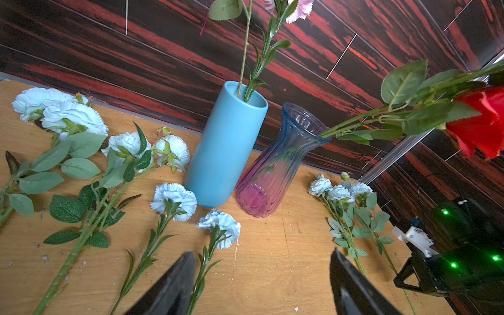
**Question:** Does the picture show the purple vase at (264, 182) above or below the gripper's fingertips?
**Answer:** above

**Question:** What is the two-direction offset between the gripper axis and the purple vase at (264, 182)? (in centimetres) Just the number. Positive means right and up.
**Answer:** 1.4, -10.1

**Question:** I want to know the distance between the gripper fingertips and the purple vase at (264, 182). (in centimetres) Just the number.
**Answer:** 24.4

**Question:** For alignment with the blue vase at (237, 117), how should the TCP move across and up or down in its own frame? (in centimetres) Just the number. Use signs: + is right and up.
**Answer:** -2.9, 2.7

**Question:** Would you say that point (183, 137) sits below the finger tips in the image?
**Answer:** no

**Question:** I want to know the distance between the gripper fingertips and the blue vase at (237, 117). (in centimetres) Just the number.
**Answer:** 18.4

